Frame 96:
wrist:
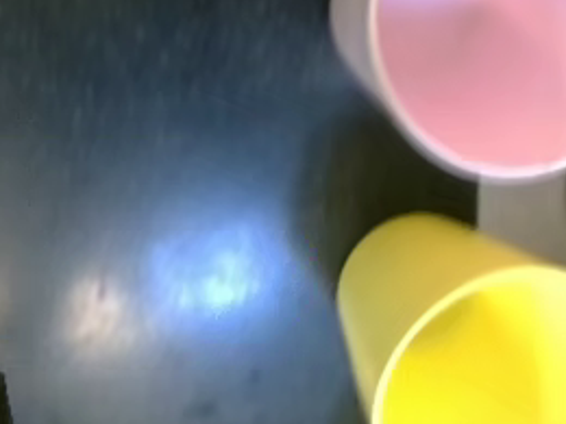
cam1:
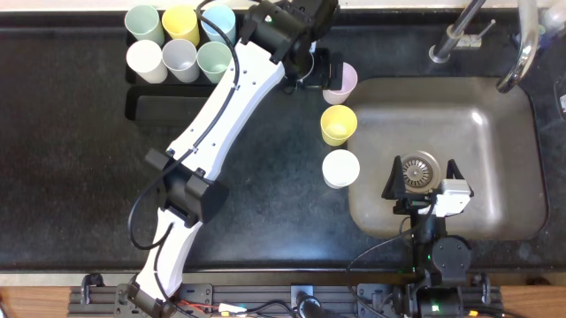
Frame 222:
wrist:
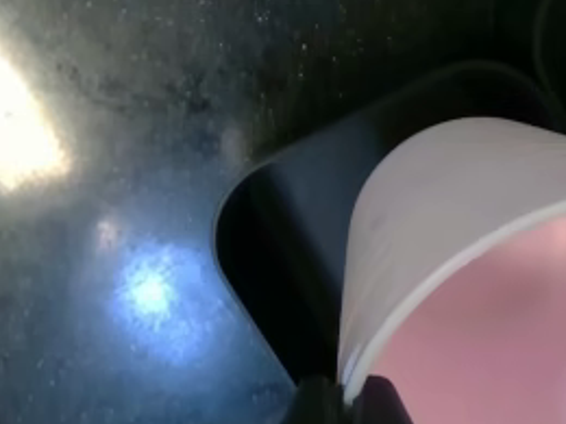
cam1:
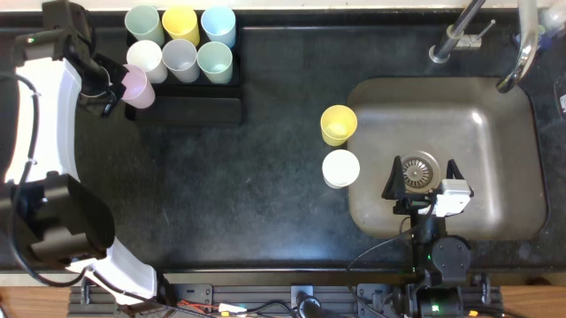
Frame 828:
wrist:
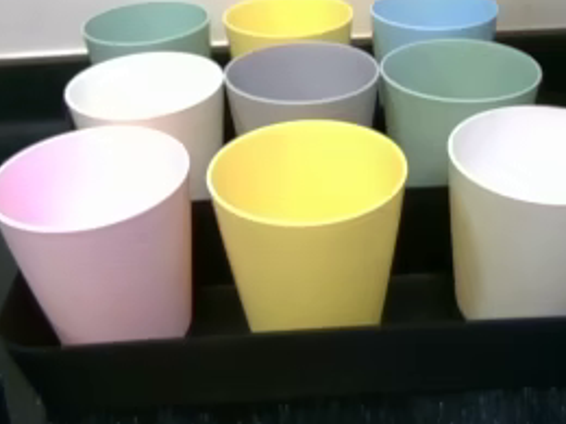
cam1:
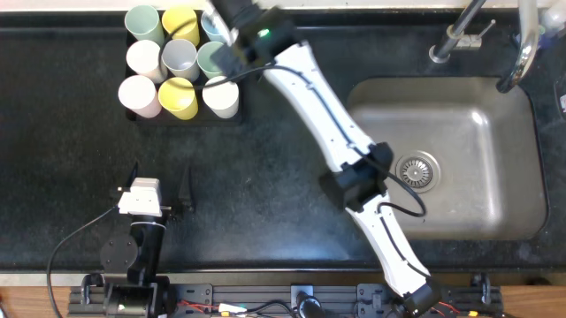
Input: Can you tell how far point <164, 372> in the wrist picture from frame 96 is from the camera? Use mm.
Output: 260 millimetres
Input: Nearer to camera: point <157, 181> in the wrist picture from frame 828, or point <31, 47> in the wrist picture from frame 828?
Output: Point <157, 181> in the wrist picture from frame 828
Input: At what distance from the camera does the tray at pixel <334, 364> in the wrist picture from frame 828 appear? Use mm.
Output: 273 millimetres
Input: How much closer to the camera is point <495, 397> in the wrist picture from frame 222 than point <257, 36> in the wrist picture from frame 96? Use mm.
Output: 87 millimetres
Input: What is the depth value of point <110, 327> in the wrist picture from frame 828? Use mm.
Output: 274 millimetres
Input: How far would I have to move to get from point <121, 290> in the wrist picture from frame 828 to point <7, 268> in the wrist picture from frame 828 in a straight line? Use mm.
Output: 141 millimetres
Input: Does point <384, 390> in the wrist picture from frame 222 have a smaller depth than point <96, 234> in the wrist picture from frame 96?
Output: Yes
